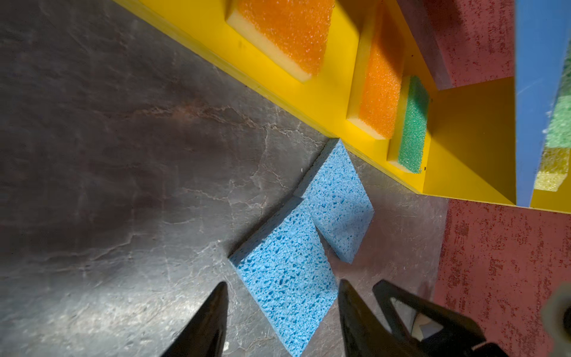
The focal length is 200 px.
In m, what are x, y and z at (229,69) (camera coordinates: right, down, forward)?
(-0.036, -0.067, 0.134)

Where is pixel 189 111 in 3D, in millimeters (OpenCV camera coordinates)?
(-59, -39, 126)

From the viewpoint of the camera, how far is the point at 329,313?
239 mm

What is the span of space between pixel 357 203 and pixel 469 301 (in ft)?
1.972

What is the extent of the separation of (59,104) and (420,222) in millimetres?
545

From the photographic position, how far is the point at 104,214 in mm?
104

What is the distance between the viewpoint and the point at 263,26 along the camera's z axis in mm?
121

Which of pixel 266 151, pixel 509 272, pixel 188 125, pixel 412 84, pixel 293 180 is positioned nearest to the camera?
pixel 188 125

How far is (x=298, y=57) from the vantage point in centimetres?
13.9

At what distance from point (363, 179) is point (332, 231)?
9.7 centimetres

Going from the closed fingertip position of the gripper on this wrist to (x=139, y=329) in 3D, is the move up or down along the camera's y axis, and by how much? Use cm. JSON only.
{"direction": "down", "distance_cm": 3.2}

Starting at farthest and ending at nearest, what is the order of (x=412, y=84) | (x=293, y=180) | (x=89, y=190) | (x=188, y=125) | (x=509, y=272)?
(x=509, y=272), (x=412, y=84), (x=293, y=180), (x=188, y=125), (x=89, y=190)

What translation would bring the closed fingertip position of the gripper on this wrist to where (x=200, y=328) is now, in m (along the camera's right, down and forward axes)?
(-0.027, -0.004, -0.027)

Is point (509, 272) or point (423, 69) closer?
point (423, 69)

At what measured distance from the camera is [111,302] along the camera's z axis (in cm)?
10.8

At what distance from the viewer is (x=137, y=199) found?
0.112 metres

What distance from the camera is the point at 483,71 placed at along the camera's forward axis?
48.6 cm

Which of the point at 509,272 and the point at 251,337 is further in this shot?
the point at 509,272

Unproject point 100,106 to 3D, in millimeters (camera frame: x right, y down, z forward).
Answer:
(-91, -33, 100)

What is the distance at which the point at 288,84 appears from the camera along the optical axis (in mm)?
159

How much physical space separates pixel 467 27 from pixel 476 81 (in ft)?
0.608

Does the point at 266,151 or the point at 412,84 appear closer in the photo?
the point at 266,151

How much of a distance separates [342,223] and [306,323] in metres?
0.097

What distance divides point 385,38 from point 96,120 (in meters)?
0.254

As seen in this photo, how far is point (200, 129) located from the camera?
5.16 inches

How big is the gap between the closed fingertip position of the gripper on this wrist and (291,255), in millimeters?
78

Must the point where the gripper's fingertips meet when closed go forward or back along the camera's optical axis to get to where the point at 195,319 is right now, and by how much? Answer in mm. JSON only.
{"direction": "back", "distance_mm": 23}
